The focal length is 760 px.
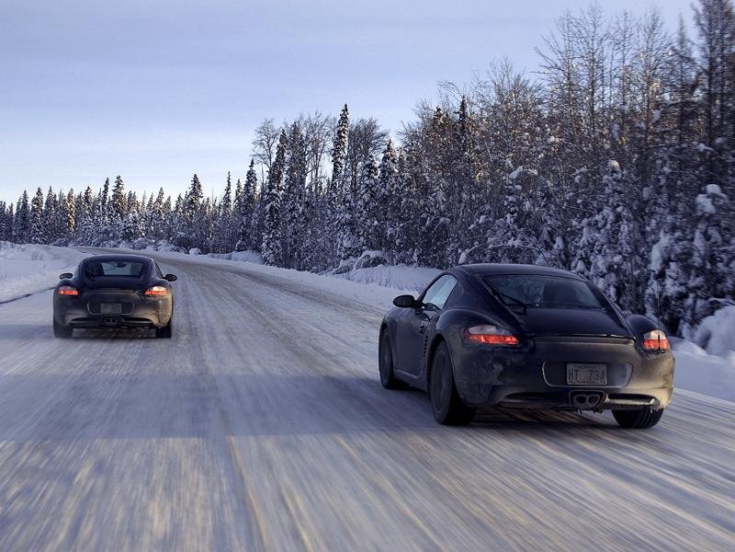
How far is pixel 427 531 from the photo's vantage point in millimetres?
3701

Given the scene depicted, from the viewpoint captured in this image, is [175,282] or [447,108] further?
[447,108]

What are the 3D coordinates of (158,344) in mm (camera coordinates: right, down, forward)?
(-3224, 1056, 11672)

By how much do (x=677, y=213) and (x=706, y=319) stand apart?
308 cm

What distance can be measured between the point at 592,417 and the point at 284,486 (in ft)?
11.6

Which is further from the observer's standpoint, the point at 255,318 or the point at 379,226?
the point at 379,226

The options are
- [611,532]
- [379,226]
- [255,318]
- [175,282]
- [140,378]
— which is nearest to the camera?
[611,532]

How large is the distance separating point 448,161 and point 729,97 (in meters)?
21.9

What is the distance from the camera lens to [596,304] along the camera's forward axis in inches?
258

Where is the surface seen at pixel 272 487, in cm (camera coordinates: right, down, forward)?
(-56, 124, 445)

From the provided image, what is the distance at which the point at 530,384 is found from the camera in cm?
576

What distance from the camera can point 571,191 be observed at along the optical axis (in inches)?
901

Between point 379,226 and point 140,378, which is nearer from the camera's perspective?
point 140,378

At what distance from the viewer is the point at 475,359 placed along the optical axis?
5945 millimetres

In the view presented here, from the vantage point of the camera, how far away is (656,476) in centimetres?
491

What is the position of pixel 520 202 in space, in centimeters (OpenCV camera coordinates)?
(583, -278, 2883)

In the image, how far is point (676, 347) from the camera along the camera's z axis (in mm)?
10984

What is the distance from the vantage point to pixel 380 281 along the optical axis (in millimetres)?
39406

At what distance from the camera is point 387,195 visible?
54.2 m

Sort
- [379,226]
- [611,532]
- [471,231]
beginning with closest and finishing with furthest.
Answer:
[611,532]
[471,231]
[379,226]

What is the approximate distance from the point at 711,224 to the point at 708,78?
3.02 metres

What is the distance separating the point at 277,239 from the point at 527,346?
7032 cm

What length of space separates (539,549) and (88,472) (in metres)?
2.79
